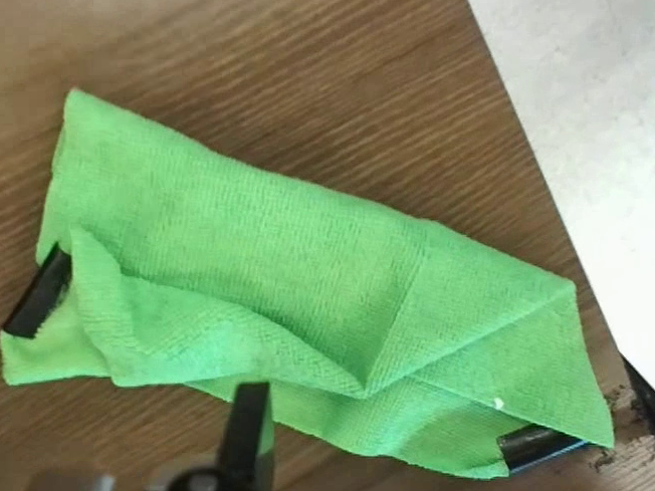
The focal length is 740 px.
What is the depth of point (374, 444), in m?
0.336
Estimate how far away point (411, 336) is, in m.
0.322
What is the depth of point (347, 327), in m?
0.319
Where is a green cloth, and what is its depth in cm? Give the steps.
Pixel: (258, 277)
Endpoints: (39, 236), (599, 391)
Apparent size = √((599 - 39)² + (391 - 236)²) = 581 px
Real size ≈ 26.5 cm
Depth = focal length · real size / apparent size = 740 · 26.5 / 581 = 33.8 cm
